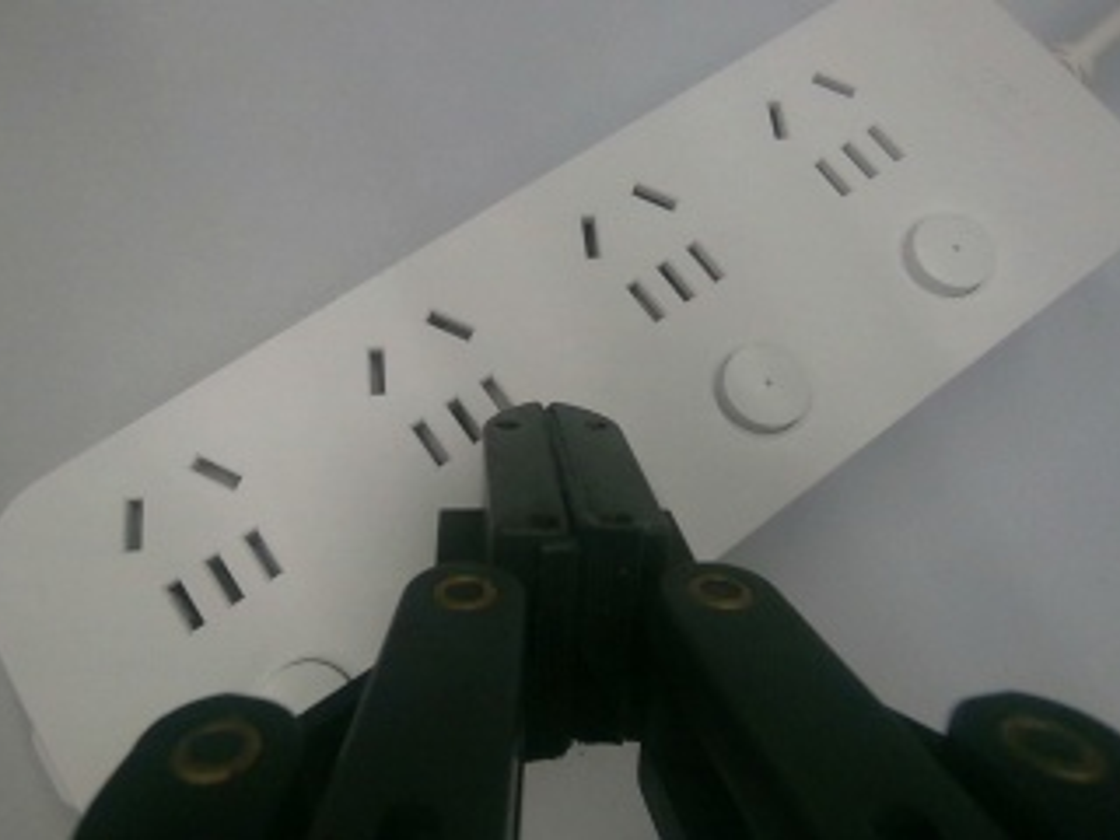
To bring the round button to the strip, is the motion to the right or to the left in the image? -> left
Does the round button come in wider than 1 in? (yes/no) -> no
